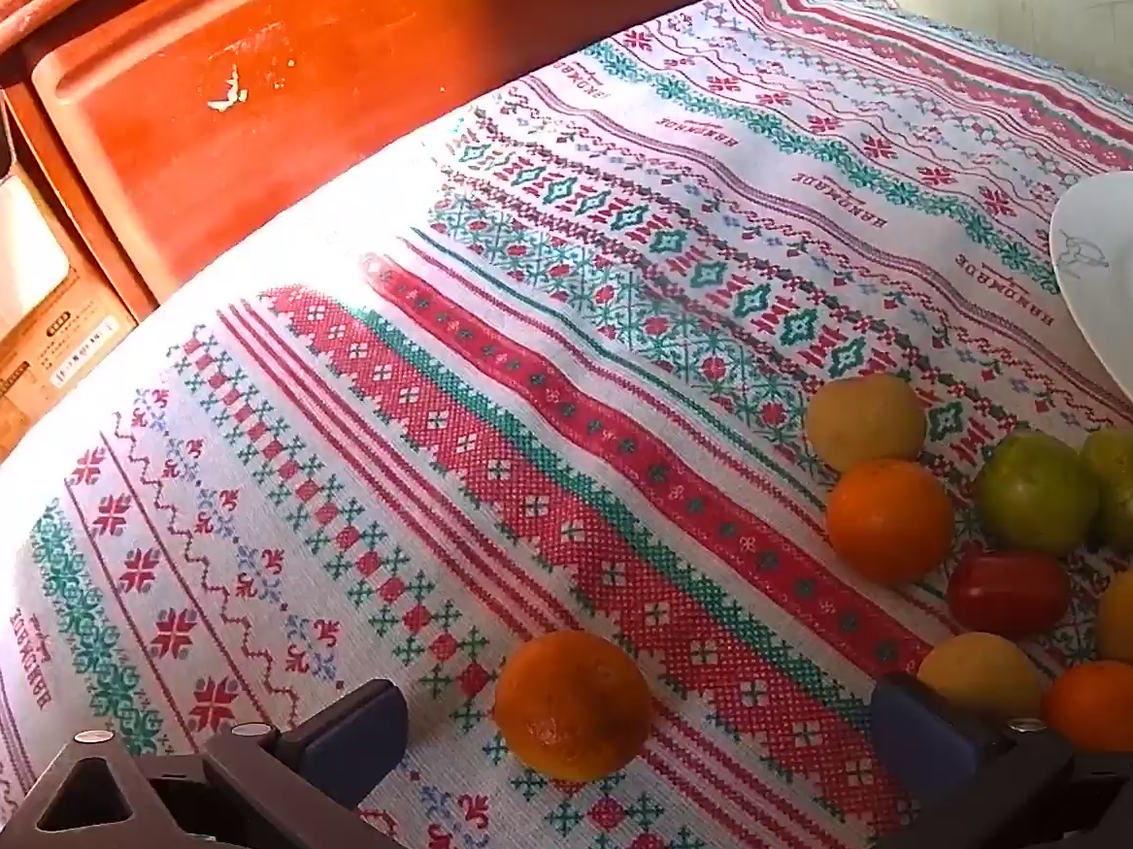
Prompt: To crop away whatever lies beyond the orange at pixel 571,701, on the side opposite the red tomato at pixel 1018,592, which edge of the image would you trim, left or right?
Response: left

Prompt: Sliding the orange at pixel 571,701 straight sideways in the image until it meets the red tomato at pixel 1018,592, which direction would it travel: left or right?
Response: right

